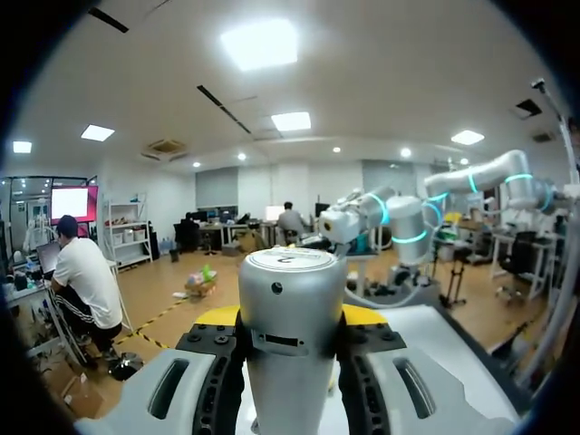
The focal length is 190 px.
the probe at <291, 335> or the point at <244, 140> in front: the probe at <291, 335>
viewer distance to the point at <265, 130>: 3.31 meters
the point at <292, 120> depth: 2.87 meters
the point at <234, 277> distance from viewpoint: 3.07 meters
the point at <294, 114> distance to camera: 2.69 meters
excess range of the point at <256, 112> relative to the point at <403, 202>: 2.14 meters
